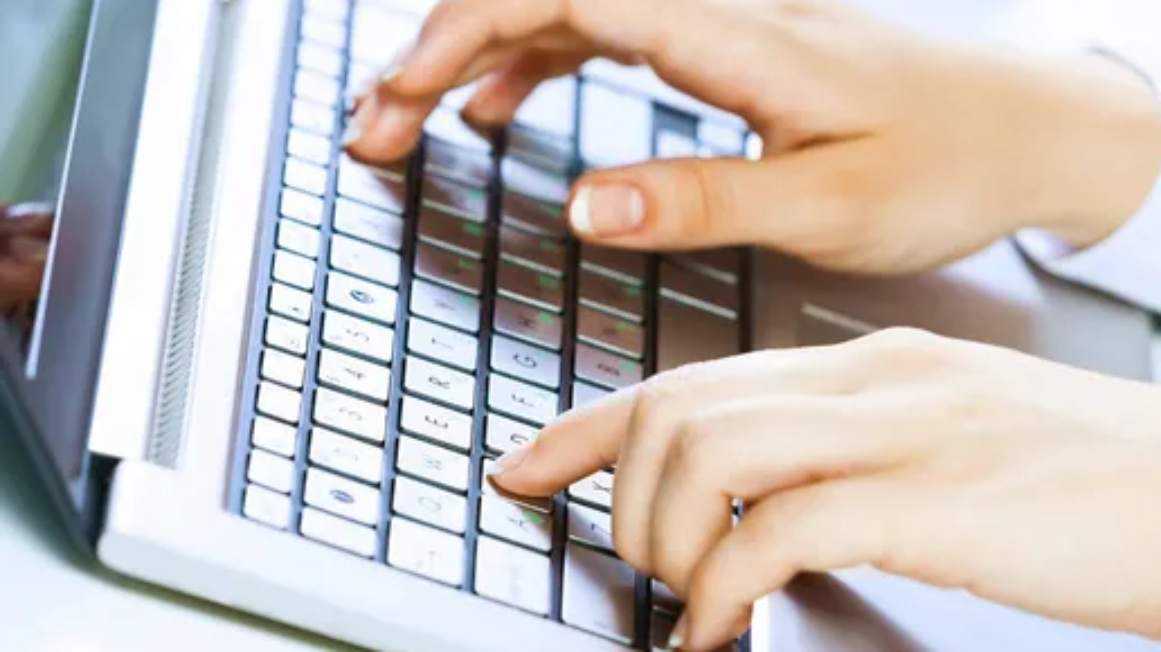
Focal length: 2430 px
**Question:** What depth does the camera see the spacebar key at (691,336) at? Measure in cm. Answer in JSON.
**Answer:** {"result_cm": 58.4}

